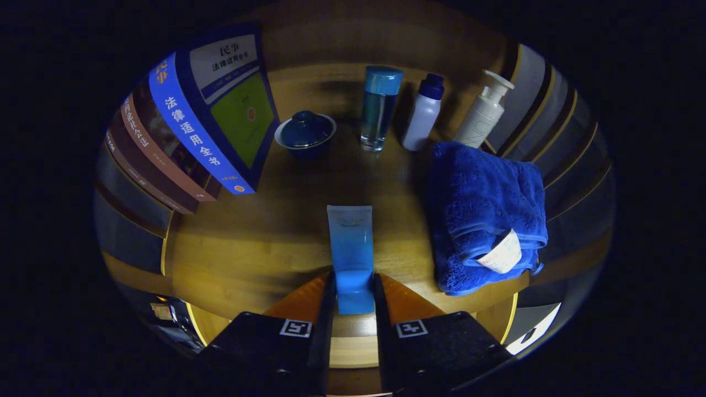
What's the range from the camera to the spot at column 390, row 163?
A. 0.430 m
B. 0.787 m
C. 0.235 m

C

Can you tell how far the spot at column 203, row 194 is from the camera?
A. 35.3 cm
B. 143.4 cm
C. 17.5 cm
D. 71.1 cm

C

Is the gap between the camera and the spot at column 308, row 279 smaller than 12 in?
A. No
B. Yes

B

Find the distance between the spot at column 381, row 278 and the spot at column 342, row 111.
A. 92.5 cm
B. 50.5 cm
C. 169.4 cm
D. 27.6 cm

D

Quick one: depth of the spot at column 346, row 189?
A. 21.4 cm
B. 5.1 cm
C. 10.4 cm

A

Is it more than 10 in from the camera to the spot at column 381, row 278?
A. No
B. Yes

A

